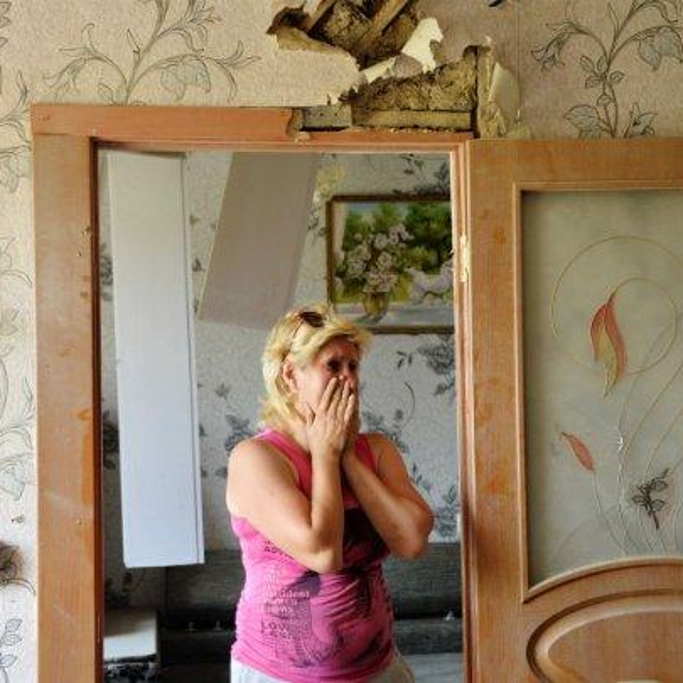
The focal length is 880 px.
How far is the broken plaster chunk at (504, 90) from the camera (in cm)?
175.6
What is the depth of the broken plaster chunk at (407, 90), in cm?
175.7
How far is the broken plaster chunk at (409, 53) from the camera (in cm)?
174.0
